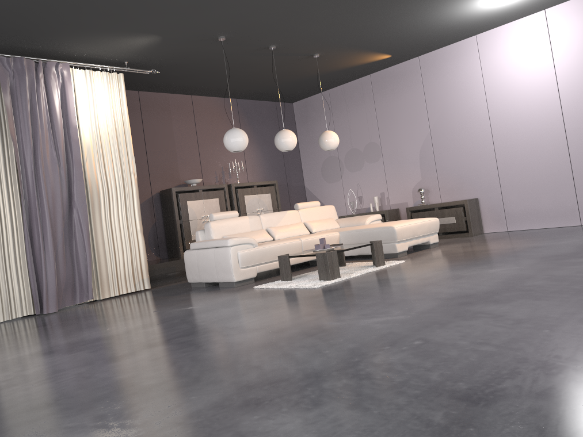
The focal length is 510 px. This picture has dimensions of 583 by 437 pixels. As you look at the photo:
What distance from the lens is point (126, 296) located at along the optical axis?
20.2 feet

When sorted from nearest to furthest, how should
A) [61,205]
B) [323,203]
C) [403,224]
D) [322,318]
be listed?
[322,318] → [61,205] → [403,224] → [323,203]

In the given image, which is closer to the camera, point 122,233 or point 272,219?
point 122,233

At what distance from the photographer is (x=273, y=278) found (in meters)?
5.89

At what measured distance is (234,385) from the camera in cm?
218

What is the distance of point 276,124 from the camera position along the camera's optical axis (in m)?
10.1

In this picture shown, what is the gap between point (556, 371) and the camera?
71.9 inches

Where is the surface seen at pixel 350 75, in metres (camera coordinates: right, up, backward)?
(1.04, 2.53, -8.91)

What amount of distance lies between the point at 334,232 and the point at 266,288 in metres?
1.86

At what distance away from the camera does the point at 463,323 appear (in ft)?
8.73

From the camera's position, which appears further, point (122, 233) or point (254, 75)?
point (254, 75)

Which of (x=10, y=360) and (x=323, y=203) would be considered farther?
(x=323, y=203)

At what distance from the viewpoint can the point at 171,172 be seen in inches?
327

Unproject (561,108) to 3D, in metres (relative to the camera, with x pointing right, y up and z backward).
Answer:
(3.68, 1.50, -6.88)

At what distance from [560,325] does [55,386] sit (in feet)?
8.04

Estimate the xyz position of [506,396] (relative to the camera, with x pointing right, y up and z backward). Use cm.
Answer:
(69, -57, -167)

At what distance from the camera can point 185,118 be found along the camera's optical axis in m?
8.60

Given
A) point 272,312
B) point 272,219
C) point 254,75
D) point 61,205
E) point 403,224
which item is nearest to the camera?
point 272,312

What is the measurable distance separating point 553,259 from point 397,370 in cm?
289

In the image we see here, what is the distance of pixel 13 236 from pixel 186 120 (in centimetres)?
378

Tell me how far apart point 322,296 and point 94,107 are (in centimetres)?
401

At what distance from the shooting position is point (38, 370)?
298 centimetres

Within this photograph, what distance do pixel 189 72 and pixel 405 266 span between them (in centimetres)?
436
